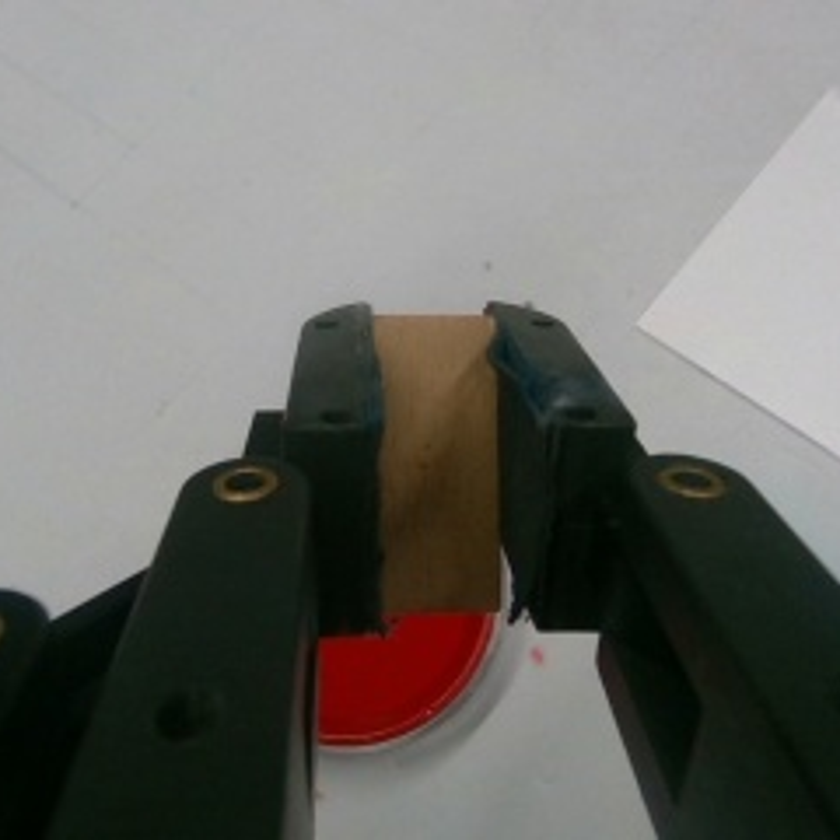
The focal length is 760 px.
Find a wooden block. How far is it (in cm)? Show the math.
Position in the image: (435, 456)
Opposite edges: (434, 315), (443, 609)
Span in pixels = sqrt((443 - 434)^2 + (609 - 315)^2) = 294 px
Physical span ≈ 4.0 cm
Depth = focal length * physical span / span in pixels = 760 * 4.0 / 294 = 10.3 cm
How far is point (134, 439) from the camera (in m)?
0.232
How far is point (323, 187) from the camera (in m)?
0.255
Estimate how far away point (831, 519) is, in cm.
19.9
